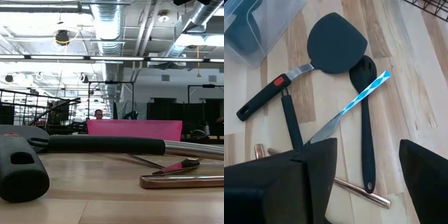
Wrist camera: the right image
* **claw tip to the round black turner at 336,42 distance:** 33.7 cm.
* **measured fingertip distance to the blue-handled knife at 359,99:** 26.6 cm.
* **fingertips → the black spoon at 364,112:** 26.8 cm.
